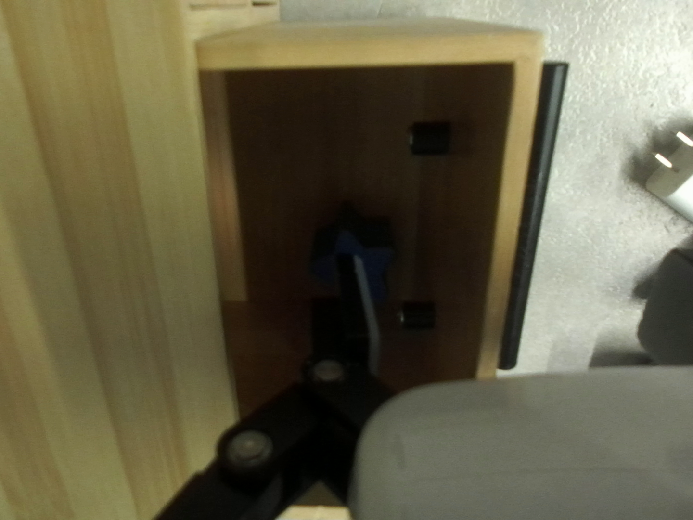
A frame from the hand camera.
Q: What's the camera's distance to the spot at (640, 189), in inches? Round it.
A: Around 11 in.
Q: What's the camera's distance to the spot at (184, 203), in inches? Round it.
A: Around 5 in.
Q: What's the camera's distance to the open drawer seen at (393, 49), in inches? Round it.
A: Around 4 in.
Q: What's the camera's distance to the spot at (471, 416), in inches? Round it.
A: Around 3 in.
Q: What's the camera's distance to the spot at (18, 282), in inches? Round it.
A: Around 5 in.
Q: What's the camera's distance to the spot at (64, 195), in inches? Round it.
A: Around 5 in.
